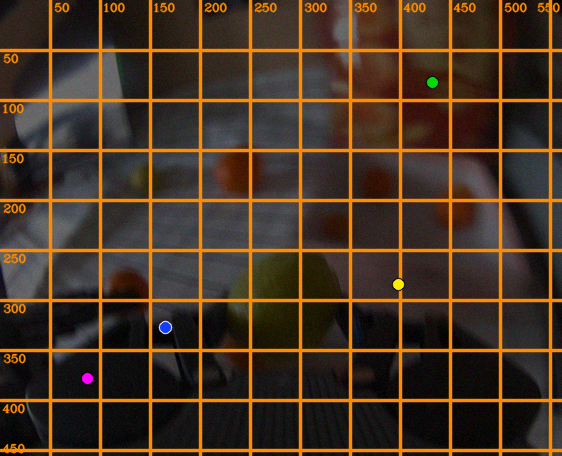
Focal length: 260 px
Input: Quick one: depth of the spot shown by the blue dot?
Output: about 81 mm
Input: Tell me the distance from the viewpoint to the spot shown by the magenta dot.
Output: about 44 mm
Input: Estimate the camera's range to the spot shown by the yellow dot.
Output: about 188 mm
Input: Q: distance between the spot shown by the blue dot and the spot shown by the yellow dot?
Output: about 168 mm
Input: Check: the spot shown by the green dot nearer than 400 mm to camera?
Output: yes
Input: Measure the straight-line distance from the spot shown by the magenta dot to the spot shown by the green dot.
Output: about 365 mm
